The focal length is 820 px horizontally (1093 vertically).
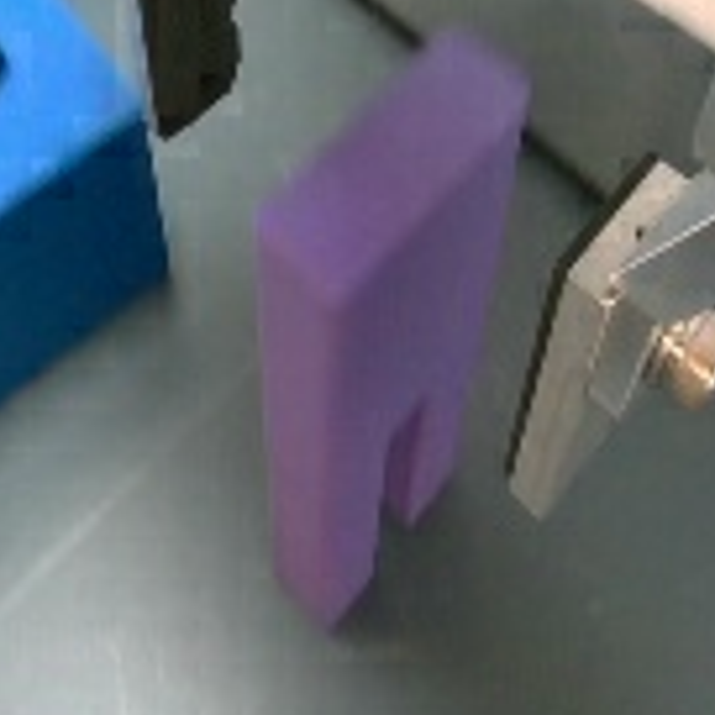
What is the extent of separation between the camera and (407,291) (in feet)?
0.482

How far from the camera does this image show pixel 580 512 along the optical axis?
0.744 feet

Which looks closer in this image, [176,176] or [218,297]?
[218,297]

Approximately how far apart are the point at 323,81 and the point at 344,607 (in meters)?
0.156

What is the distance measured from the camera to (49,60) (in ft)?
0.743

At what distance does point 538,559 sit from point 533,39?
13.7cm

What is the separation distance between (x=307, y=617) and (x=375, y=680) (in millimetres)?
21

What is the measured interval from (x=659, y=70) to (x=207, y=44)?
166mm

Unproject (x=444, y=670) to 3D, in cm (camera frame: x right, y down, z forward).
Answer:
(2.2, 5.9, 20.4)

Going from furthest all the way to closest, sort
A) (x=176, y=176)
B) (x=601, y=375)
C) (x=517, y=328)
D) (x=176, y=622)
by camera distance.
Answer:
(x=176, y=176)
(x=517, y=328)
(x=176, y=622)
(x=601, y=375)

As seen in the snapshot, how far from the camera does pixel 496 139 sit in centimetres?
14.7

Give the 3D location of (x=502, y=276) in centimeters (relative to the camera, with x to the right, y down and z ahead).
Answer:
(4.5, -1.9, 26.4)

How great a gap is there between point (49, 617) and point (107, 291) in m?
0.076

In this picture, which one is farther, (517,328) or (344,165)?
(517,328)

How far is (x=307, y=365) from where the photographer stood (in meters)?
0.142

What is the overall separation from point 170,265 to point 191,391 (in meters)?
0.038

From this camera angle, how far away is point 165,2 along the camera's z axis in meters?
0.141

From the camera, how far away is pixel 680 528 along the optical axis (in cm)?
22.6

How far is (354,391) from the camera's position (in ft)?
0.486

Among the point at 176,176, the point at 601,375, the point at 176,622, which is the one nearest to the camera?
the point at 601,375

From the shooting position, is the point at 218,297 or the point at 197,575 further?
the point at 218,297

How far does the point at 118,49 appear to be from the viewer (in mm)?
307

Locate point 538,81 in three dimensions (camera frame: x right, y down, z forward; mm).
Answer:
(61, -69, 282)
